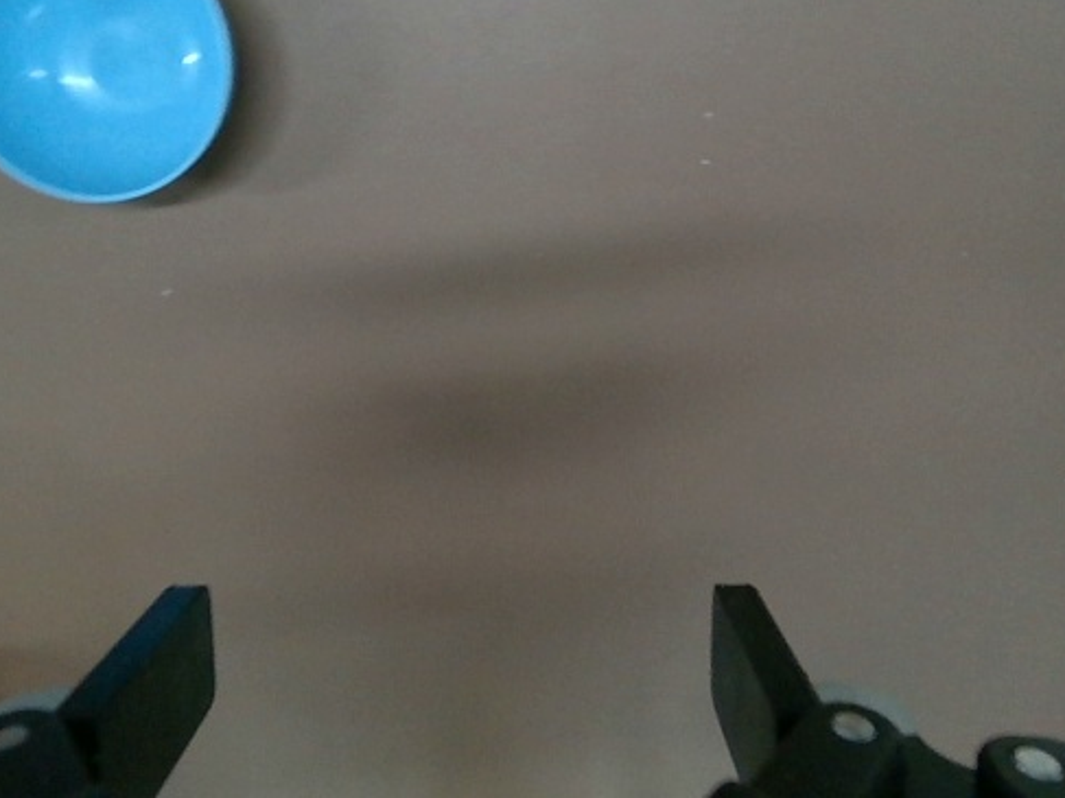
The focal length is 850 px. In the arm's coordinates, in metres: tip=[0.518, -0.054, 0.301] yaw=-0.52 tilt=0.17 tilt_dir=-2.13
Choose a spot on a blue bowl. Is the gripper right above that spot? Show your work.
Blue bowl: pixel (82, 38)
Spot straight below the gripper: (502, 252)
Gap right in the picture ~ -0.206 m
Gap up in the picture ~ 0.117 m
Picture right, in the arm's axes = (cos(yaw), sin(yaw)) = (cos(-0.52), sin(-0.52)) = (0.868, -0.497)
Picture up, in the arm's axes = (-sin(yaw), cos(yaw)) = (0.497, 0.868)
Move = gap right * picture right + gap up * picture up = -0.206 * (0.868, -0.497) + 0.117 * (0.497, 0.868) = (-0.121, 0.204) m
New position = tip + move = (0.518, -0.054) + (-0.121, 0.204) = (0.397, 0.150) m
Distance to move = sqrt((-0.121)**2 + 0.204**2) = 0.237 m
Lined up (within 0.02 m)? 0.237 >= 0.02, so no
